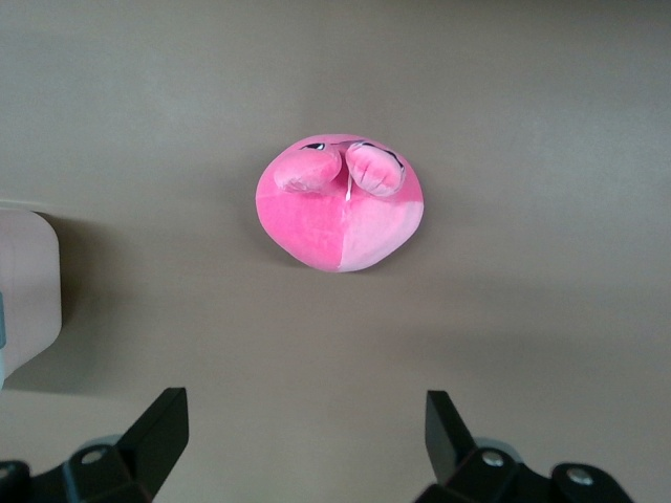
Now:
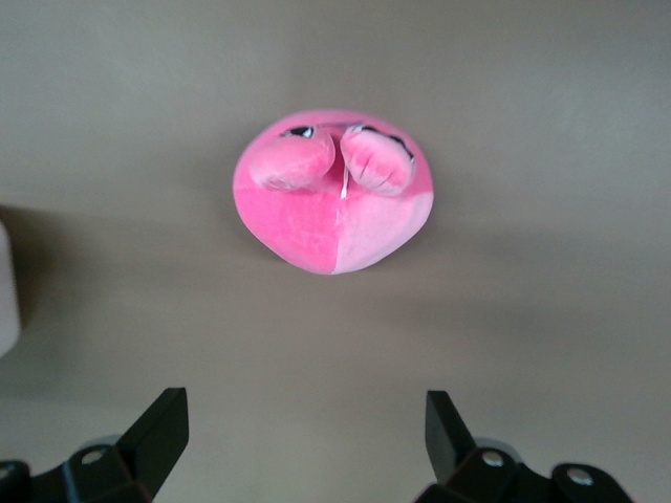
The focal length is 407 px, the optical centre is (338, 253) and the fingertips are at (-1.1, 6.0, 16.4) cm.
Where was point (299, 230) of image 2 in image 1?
[311, 228]
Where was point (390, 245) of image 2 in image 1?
[387, 245]
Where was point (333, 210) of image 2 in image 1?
[339, 210]
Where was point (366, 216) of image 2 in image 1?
[366, 216]
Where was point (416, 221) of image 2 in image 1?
[409, 225]
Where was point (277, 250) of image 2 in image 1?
[291, 250]
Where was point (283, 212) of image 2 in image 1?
[298, 213]
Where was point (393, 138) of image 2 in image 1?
[387, 152]
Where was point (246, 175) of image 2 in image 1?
[270, 183]
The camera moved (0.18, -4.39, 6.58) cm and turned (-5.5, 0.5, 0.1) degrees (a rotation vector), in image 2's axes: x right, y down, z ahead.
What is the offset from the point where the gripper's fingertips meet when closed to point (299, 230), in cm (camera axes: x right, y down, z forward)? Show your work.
In image 1: (311, 228)
Lens distortion: small
With the camera's turn undone = (311, 228) rotated by (5.5, -0.5, -0.1) degrees = (307, 188)
Parallax in y = 188 − 230 = -42 px
Pixels from centre = 188 − 253 = -65 px
Depth = (focal length × move down − pixels from centre × move ahead) / parallax = (407 × (-4.39) − (-65) × 6.58) / (-42) = (-1786.73 − (-427.7)) / (-42) = -1359.03 / (-42) = 32.4 cm
Right of the camera = (x − centre x) × depth / focal length = (299 − 338) × 32.4 / 407 = -3.1 cm
Down from the camera = (y − centre y) × depth / focal length = (230 − 253) × 32.4 / 407 = -1.8 cm
Offset = (right, down, depth) − fingertips = (-3.1, -1.8, 32.4) − (-1.1, 6.0, 16.4) = (-2.0, -7.8, 16.0) cm
Between the fingers? no
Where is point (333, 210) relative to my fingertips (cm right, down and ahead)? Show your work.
In image 1: (339, 210)
Lens distortion: small
With the camera's turn undone = (339, 210) rotated by (5.5, -0.5, -0.1) degrees = (335, 170)
Parallax in y = 170 − 210 = -40 px
Pixels from centre = 170 − 253 = -83 px
Depth = (focal length × move down − pixels from centre × move ahead) / parallax = (407 × (-4.39) − (-83) × 6.58) / (-40) = (-1786.73 − (-546.14)) / (-40) = -1240.59 / (-40) = 31.0 cm
Right of the camera = (x − centre x) × depth / focal length = (333 − 338) × 31.0 / 407 = -0.4 cm
Down from the camera = (y − centre y) × depth / focal length = (210 − 253) × 31.0 / 407 = -3.3 cm
Offset = (right, down, depth) − fingertips = (-0.4, -3.3, 31.0) − (-1.1, 6.0, 16.4) = (0.7, -9.3, 14.6) cm
Between the fingers? no
